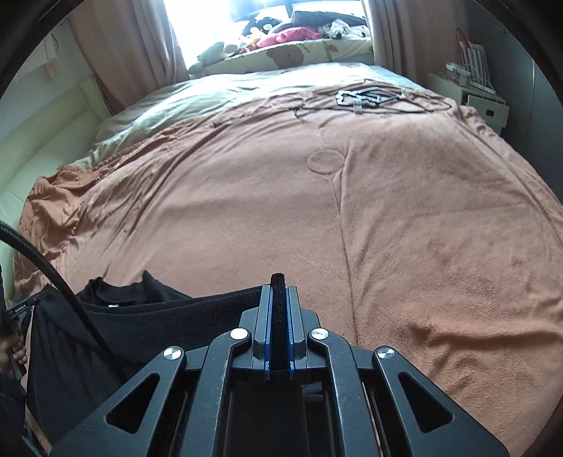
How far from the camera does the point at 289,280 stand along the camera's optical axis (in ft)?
0.671

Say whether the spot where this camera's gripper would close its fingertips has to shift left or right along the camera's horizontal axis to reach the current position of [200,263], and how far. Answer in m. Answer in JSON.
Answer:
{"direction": "left", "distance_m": 0.091}

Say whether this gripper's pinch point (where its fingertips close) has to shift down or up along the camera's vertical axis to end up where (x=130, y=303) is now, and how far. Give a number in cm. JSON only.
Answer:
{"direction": "down", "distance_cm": 4.7}

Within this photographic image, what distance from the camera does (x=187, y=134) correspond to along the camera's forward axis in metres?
0.538

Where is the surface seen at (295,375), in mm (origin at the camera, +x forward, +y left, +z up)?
(68, -5, -48)

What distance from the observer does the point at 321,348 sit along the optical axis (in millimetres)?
76

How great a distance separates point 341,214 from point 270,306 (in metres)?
0.167

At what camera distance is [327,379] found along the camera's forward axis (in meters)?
0.062

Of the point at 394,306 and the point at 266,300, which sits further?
the point at 394,306

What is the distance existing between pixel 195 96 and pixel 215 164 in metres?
0.650

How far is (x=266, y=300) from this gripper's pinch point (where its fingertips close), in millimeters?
24

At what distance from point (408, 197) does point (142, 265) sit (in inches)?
13.86

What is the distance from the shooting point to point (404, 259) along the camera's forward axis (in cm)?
18.5

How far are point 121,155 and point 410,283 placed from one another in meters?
0.920

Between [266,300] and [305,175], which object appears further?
[305,175]

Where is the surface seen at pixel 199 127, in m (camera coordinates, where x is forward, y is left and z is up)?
(0.546, 0.229, 0.315)

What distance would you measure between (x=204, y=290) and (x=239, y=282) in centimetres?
3.9

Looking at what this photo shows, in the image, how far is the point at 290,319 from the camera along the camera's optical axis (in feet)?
0.305

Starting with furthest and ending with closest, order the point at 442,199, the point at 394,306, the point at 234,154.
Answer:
the point at 234,154
the point at 442,199
the point at 394,306

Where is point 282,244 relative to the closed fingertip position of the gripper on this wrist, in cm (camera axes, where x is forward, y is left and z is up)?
(10.6, -0.1, 3.1)

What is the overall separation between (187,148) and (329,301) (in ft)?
1.406

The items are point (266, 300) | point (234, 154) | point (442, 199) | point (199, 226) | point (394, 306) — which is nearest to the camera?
point (266, 300)

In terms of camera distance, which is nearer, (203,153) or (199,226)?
(199,226)

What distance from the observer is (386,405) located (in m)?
0.048

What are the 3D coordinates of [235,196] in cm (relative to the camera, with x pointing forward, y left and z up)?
(29.5, 6.1, 5.8)

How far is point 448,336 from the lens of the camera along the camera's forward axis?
127mm

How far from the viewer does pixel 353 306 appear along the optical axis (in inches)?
6.72
